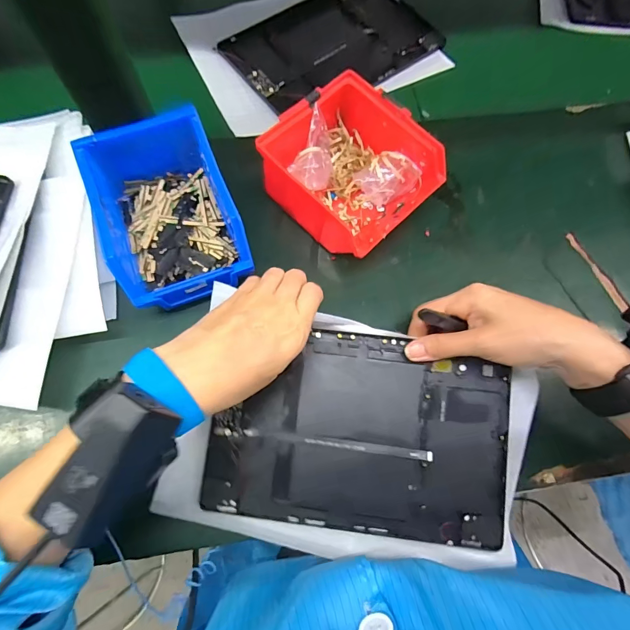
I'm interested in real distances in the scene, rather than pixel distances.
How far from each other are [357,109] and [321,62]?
5.19 inches

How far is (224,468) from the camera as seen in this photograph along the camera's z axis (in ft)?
0.93

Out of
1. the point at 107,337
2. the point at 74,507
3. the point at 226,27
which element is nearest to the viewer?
the point at 74,507

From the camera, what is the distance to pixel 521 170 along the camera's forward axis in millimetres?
417

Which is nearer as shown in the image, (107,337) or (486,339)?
(486,339)

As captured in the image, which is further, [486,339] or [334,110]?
[334,110]

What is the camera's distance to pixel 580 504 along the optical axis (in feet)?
3.08

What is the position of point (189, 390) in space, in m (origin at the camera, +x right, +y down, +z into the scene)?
(-0.072, 0.044, 0.201)

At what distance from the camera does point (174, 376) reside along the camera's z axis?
0.20 meters

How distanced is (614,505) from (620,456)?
45.2cm

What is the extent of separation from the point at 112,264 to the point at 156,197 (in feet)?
0.32

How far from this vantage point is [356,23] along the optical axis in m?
0.48

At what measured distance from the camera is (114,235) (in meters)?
0.29

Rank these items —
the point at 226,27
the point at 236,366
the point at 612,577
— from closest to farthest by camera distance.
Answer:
the point at 236,366
the point at 226,27
the point at 612,577

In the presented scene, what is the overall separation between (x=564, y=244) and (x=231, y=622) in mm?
440

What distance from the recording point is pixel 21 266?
0.30 meters

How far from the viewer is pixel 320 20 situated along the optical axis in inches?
18.85

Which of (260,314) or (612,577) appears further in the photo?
(612,577)

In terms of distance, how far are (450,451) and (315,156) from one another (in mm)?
280

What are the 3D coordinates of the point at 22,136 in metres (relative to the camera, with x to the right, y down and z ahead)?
(-0.261, -0.157, 0.324)

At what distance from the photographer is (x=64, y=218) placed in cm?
32.8

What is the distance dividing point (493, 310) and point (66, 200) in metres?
0.38

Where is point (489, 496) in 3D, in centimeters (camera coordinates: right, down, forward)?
(13.5, 14.2, 27.8)
